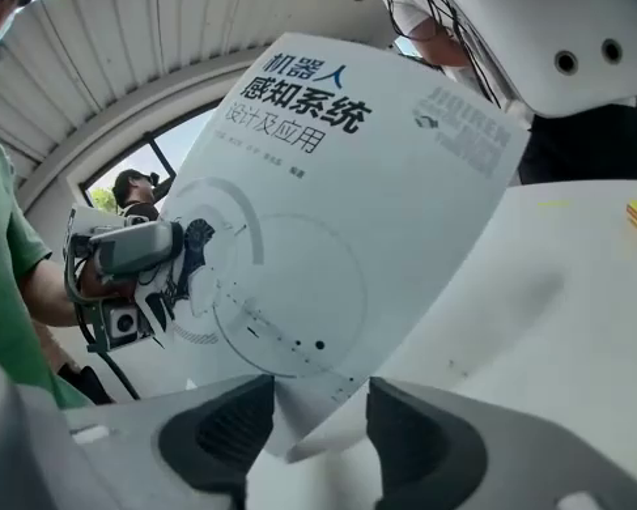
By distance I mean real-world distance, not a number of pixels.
direct distance the spot at pixel (x=170, y=152)–the spot at pixel (x=177, y=228) - 98 inches
the spot at pixel (x=170, y=124) observed depth - 69 inches
range to the spot at pixel (x=153, y=256) - 4 inches
the spot at pixel (x=170, y=152) depth estimate - 69 inches
